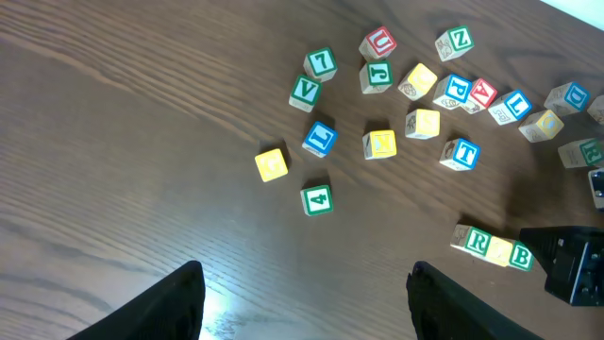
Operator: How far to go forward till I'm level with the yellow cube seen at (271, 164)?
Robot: Looks like 24.4 centimeters.
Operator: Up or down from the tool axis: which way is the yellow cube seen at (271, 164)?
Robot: Go down.
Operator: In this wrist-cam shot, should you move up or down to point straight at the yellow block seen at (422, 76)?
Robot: Move the hand up.
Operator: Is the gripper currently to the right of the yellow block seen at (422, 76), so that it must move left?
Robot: No.
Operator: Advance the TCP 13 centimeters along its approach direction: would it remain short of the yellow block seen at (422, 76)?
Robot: Yes.
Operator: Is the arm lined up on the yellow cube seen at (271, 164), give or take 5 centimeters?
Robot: No.
